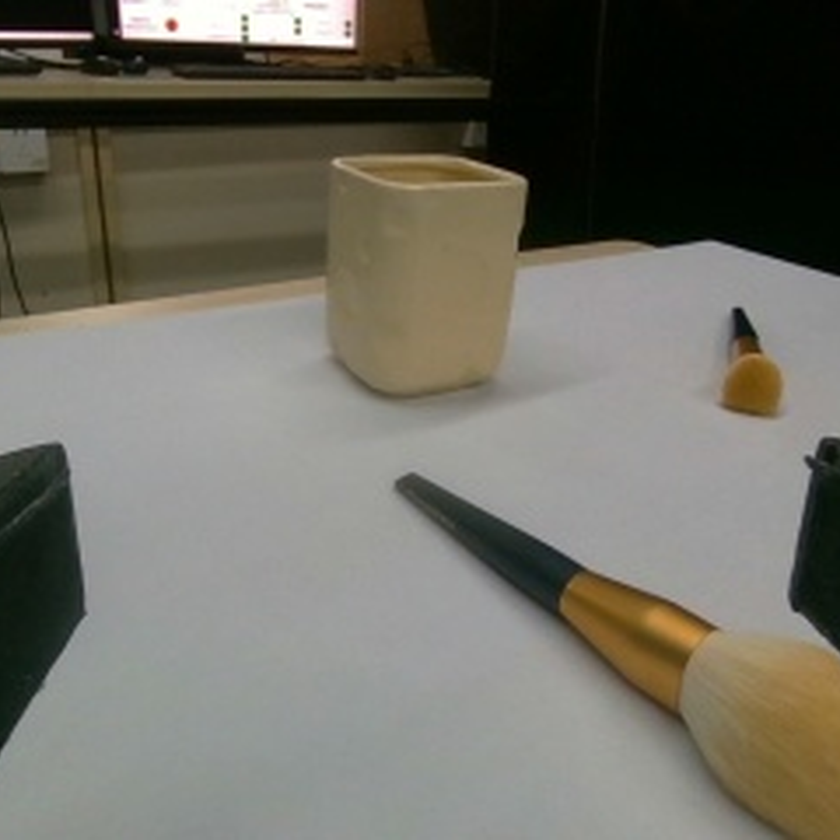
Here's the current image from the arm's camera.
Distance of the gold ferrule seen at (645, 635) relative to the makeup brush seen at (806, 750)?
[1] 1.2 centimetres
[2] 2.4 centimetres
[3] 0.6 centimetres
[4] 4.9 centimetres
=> [4]
